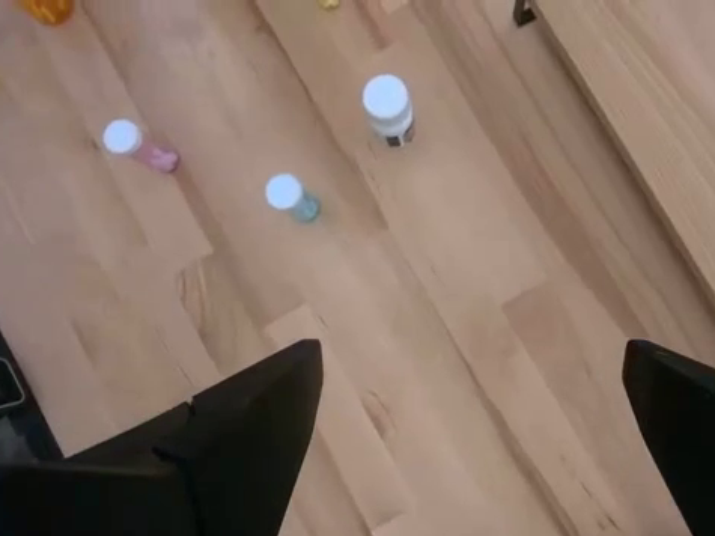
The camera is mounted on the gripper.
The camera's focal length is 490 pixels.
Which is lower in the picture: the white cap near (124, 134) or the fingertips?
The fingertips
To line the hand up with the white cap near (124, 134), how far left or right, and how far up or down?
Left 24.0 centimeters / up 2.7 centimeters
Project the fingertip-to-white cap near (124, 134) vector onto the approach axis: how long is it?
28.0 centimeters
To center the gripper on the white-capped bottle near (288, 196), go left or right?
Left
